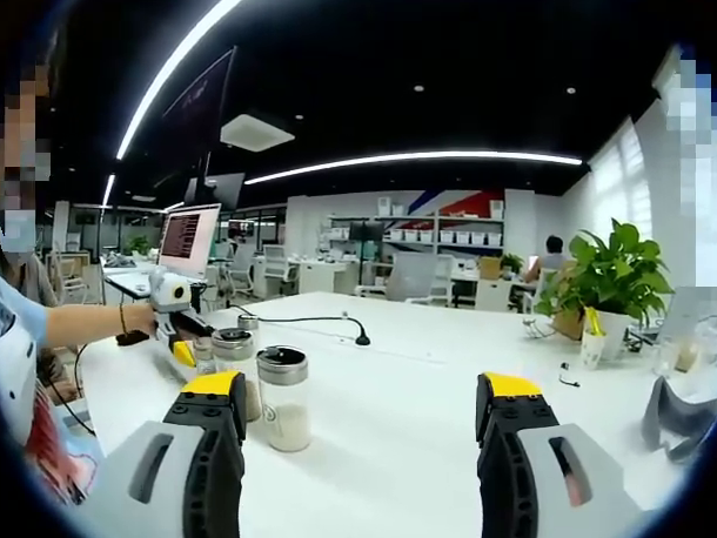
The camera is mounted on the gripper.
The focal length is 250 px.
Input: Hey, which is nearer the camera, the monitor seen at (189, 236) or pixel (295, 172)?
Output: That would be the monitor seen at (189, 236).
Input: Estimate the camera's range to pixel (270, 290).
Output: 4.06 metres from the camera.
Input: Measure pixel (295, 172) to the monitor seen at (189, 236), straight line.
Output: Roughly 4.12 metres in a straight line.
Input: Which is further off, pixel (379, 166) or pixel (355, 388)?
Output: The more distant is pixel (379, 166).
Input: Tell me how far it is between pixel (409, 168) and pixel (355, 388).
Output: Roughly 5.18 metres in a straight line.
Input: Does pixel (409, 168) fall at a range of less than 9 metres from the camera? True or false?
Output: true
